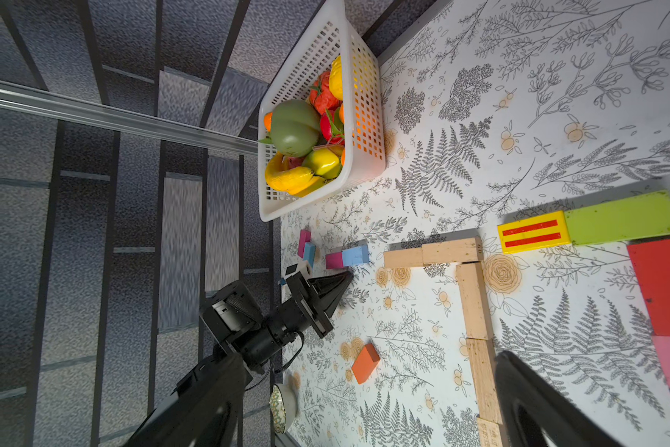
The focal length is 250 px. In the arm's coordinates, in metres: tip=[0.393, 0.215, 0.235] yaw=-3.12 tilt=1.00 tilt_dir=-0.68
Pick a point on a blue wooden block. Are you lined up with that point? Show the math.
Blue wooden block: at (354, 254)
Spot straight below the gripper: (554, 298)
Error right in the picture ≈ -0.288 m
Error up in the picture ≈ 0.034 m
Picture right, in the arm's axes = (cos(yaw), sin(yaw)) = (cos(-3.12), sin(-3.12)) = (-1.000, -0.022)
Picture up, in the arm's axes = (-sin(yaw), cos(yaw)) = (0.022, -1.000)
Move = error right × picture right + error up × picture up = -0.288 × (-1.000, -0.022) + 0.034 × (0.022, -1.000) = (0.289, -0.028) m
Goal = tip + move = (0.393, 0.215) + (0.289, -0.028) = (0.682, 0.187) m
Distance to move = √(0.289² + (-0.028)²) = 0.290 m
Lined up (within 0.02 m)? 0.290 ≥ 0.02, so no
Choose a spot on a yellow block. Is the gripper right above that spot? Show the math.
Yellow block: at (536, 232)
Spot straight below the gripper: (554, 298)
Error right in the picture ≈ -0.007 m
Error up in the picture ≈ 0.057 m
Picture right, in the arm's axes = (cos(yaw), sin(yaw)) = (cos(-3.12), sin(-3.12)) = (-1.000, -0.022)
Picture up, in the arm's axes = (-sin(yaw), cos(yaw)) = (0.022, -1.000)
Move = error right × picture right + error up × picture up = -0.007 × (-1.000, -0.022) + 0.057 × (0.022, -1.000) = (0.008, -0.057) m
Goal = tip + move = (0.393, 0.215) + (0.008, -0.057) = (0.401, 0.158) m
Distance to move = √(0.008² + (-0.057)²) = 0.058 m
Lined up (within 0.02 m)? 0.058 ≥ 0.02, so no
